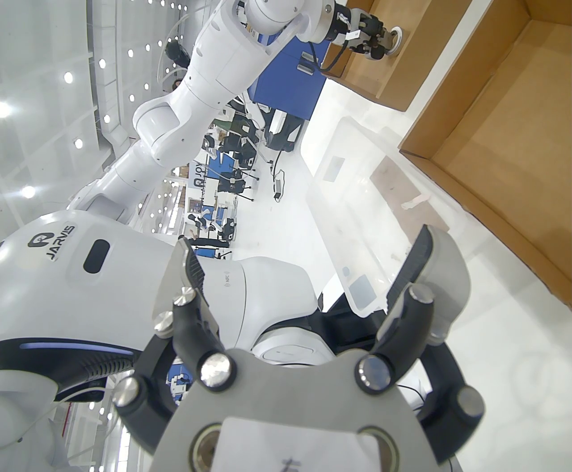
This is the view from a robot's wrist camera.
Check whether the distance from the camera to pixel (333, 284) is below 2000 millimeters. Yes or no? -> yes
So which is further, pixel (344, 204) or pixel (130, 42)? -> pixel (130, 42)
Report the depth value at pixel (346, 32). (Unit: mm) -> around 361 millimeters
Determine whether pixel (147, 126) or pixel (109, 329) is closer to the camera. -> pixel (109, 329)
